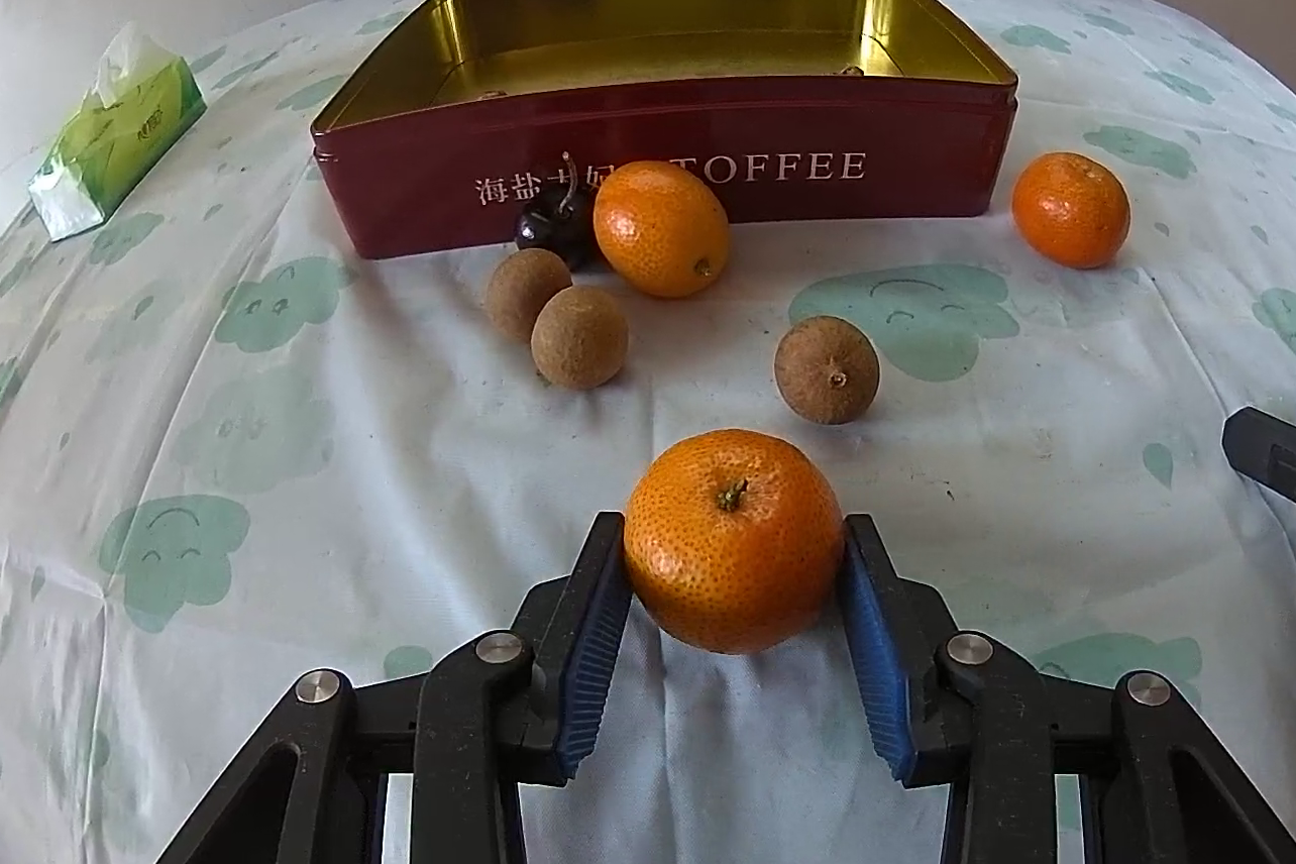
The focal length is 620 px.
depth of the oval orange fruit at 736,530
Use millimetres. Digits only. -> 97
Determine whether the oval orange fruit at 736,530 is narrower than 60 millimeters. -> yes
